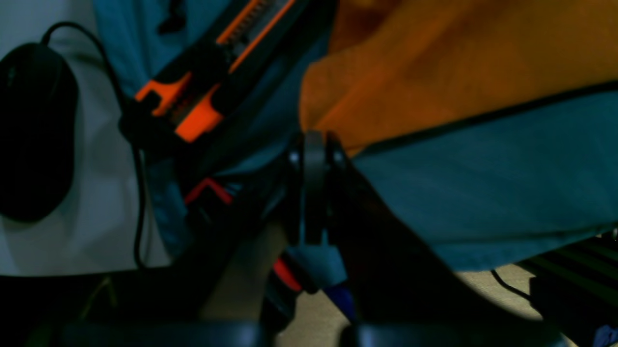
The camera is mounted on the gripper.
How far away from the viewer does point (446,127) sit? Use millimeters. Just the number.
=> 158
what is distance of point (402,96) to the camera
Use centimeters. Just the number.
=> 15.5
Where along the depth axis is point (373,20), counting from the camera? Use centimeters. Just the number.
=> 14.5
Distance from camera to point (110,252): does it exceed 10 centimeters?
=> yes
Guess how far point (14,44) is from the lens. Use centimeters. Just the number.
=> 15.9
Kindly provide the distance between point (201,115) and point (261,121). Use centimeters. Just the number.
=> 3.4
